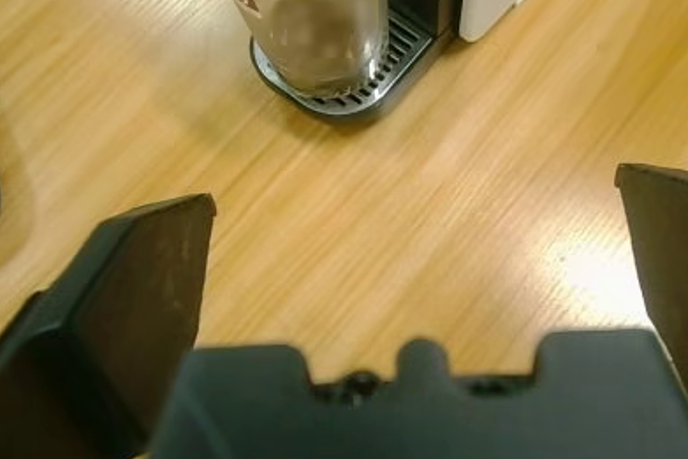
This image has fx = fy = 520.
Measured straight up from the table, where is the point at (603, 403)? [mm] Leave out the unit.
213

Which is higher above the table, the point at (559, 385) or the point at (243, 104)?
point at (559, 385)

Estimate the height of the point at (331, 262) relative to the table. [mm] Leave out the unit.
0

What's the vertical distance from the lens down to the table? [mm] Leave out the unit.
267

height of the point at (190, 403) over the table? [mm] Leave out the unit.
212

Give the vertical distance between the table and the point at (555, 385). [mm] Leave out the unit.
212

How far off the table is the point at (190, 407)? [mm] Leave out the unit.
212

